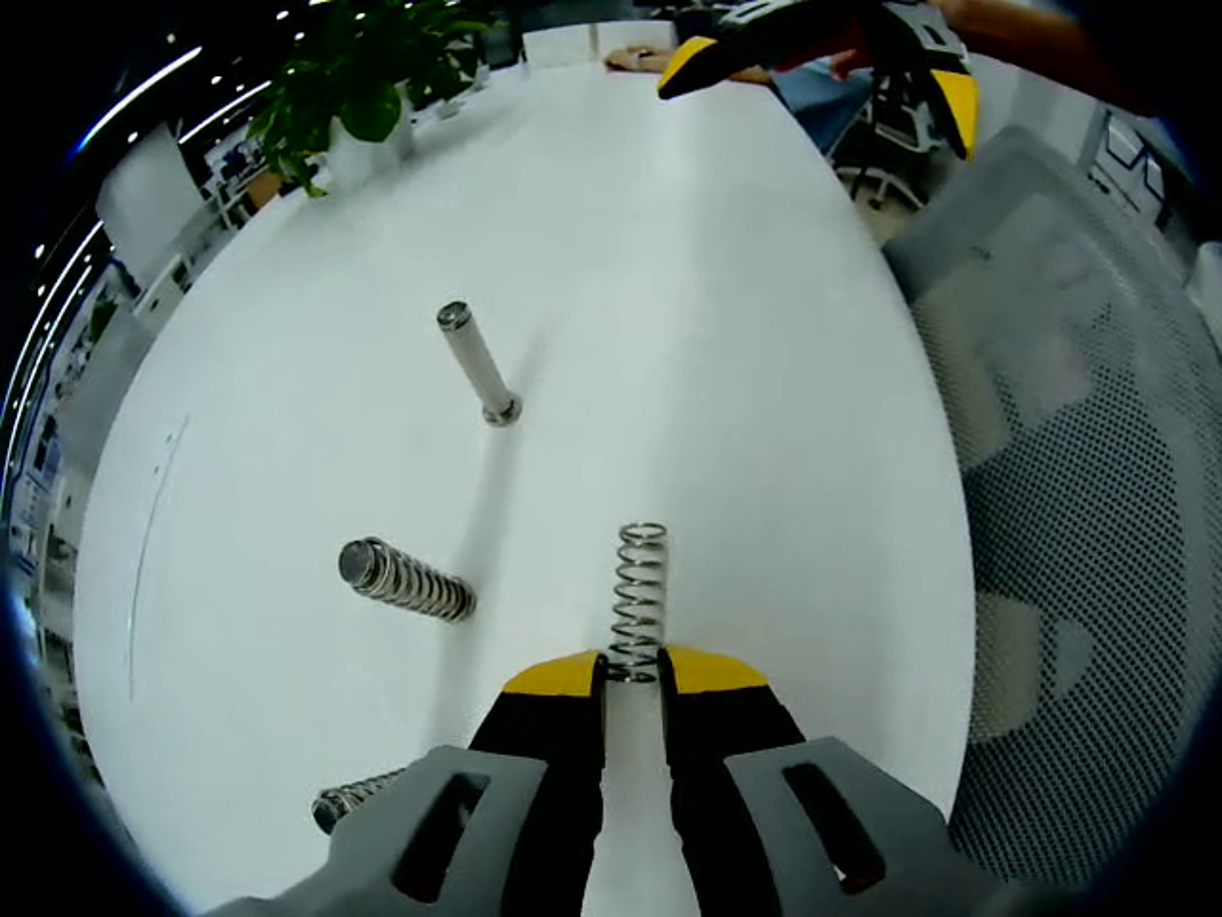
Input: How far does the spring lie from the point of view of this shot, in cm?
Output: 13.4 centimetres
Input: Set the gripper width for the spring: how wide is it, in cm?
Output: 1.6 centimetres
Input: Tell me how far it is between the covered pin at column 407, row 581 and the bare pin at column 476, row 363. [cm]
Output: 8.0 centimetres
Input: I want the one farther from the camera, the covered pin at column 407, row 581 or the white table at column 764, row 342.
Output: The white table
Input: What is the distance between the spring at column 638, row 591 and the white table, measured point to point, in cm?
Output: 12.8 centimetres
